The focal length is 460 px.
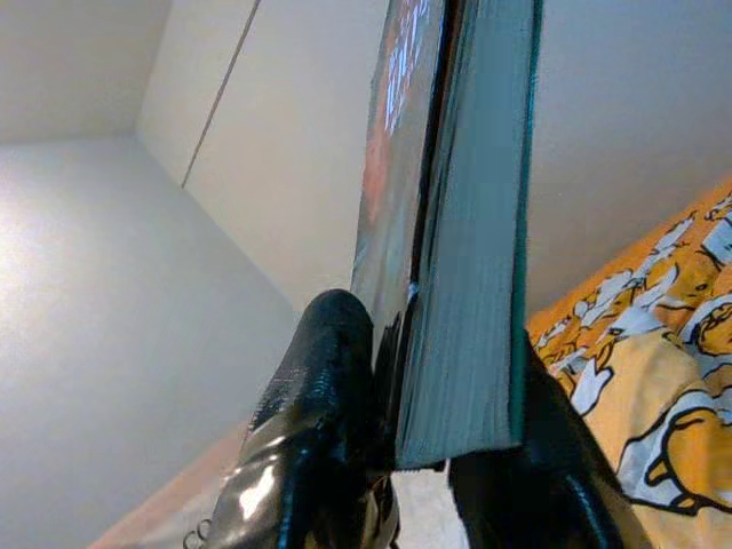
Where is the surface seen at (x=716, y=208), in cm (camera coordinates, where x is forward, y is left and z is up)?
(101.3, -77.1, 14.0)

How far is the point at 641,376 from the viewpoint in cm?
54.4

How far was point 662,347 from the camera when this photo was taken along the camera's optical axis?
0.574m

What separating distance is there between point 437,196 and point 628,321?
753 mm

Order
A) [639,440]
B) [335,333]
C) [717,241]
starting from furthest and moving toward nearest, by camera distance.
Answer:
[717,241] → [639,440] → [335,333]

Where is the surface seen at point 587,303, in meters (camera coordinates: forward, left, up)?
(1.224, -0.588, -0.084)

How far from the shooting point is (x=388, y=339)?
7.3 cm

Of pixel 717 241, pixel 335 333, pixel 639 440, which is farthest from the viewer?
pixel 717 241

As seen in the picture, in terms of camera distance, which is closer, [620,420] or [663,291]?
[620,420]

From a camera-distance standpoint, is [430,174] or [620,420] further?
[620,420]

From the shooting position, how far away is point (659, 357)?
558 mm

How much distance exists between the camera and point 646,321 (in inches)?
26.86

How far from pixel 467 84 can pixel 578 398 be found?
691 mm

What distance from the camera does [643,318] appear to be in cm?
69.9

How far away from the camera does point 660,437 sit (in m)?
0.468

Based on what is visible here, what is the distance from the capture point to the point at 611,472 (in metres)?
0.064

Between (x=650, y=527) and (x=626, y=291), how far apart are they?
0.755m

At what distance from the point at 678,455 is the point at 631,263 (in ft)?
2.864

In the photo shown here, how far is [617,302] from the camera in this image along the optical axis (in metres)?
1.044

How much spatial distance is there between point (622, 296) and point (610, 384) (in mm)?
519

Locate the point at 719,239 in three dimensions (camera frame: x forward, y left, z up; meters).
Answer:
(0.820, -0.631, 0.058)

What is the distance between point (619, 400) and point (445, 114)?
594 mm

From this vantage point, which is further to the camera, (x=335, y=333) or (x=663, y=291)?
(x=663, y=291)
